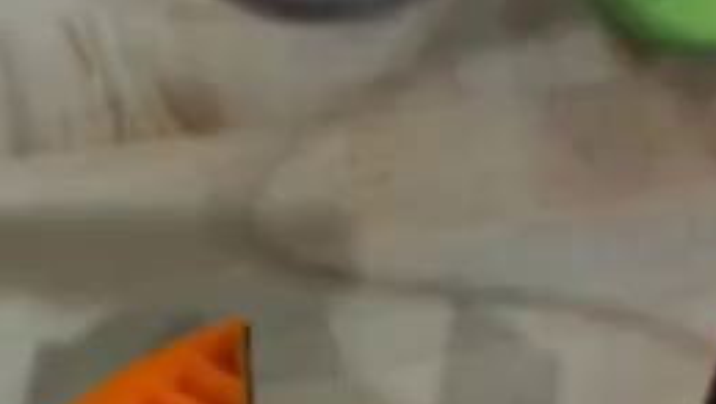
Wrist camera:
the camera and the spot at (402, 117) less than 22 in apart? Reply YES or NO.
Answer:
YES
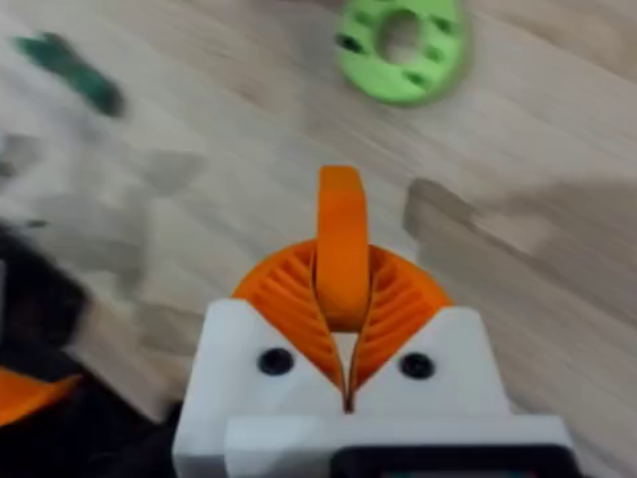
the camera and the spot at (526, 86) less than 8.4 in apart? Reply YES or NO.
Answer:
NO
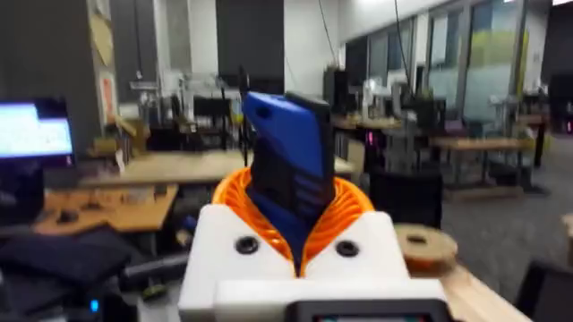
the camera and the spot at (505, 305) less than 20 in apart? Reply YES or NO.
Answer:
NO
